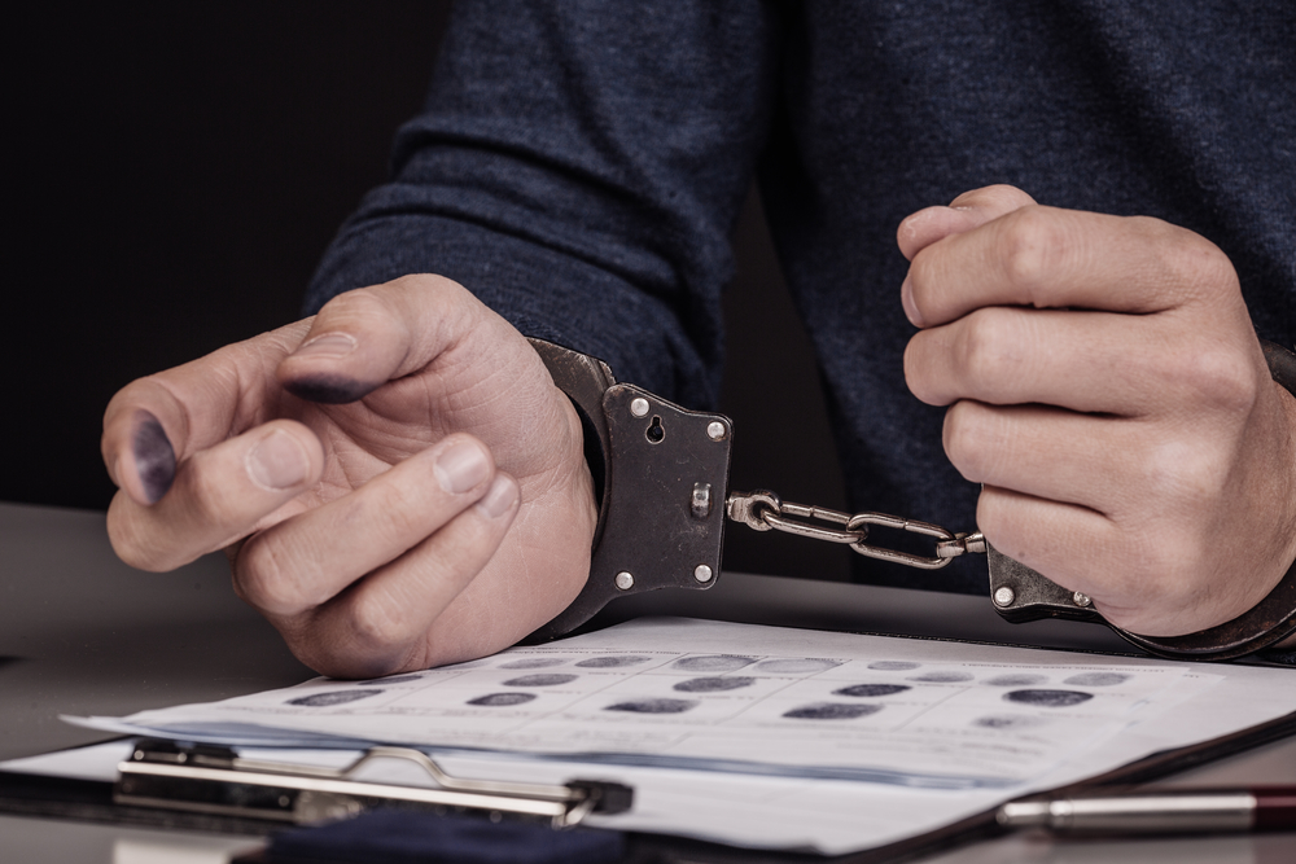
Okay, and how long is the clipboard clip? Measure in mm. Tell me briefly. Probably 110 mm.
